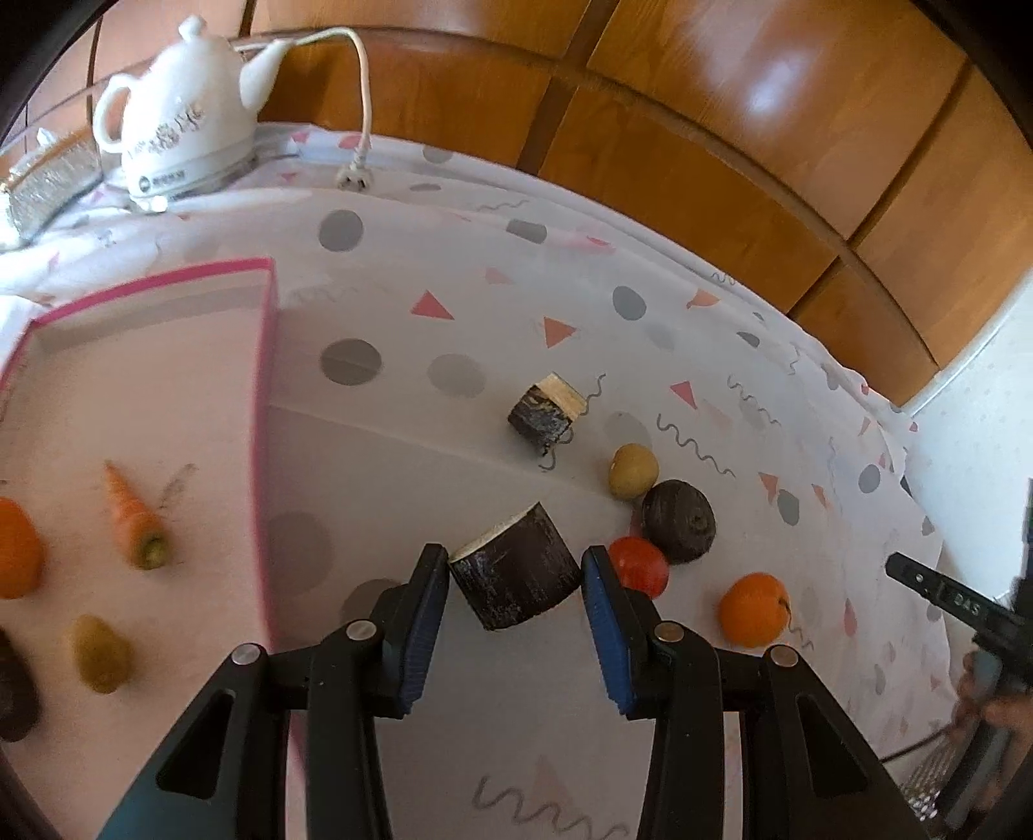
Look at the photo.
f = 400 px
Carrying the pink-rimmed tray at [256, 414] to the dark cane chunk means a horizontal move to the right in the frame.
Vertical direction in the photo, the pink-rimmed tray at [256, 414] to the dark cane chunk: down.
